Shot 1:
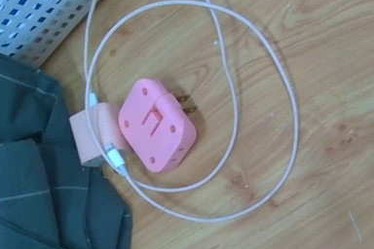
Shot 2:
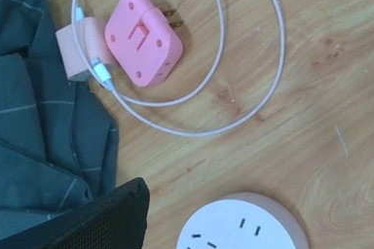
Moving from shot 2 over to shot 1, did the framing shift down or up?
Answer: Up
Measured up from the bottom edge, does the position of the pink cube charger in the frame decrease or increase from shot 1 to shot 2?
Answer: Increase
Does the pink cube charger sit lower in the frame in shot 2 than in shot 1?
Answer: No
